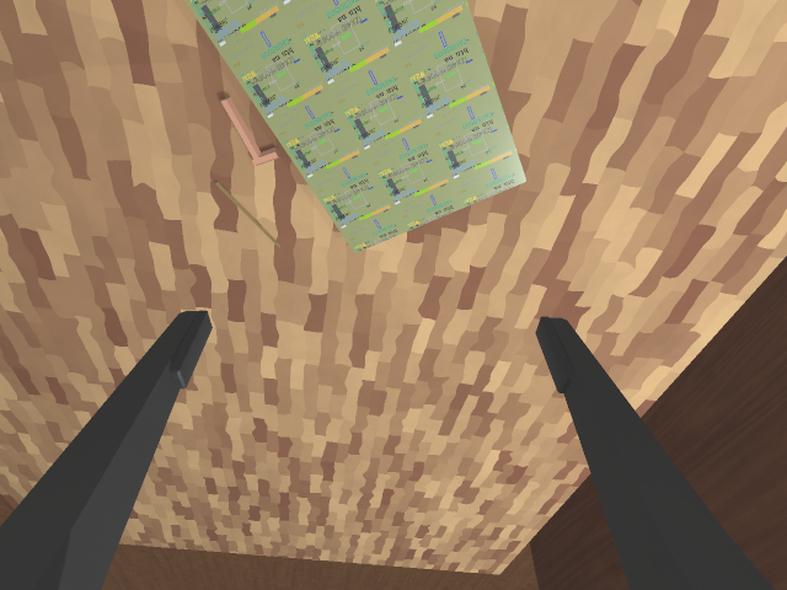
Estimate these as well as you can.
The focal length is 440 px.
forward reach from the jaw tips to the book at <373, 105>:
0.235 m
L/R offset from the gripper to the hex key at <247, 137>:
0.108 m left
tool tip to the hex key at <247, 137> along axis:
0.266 m
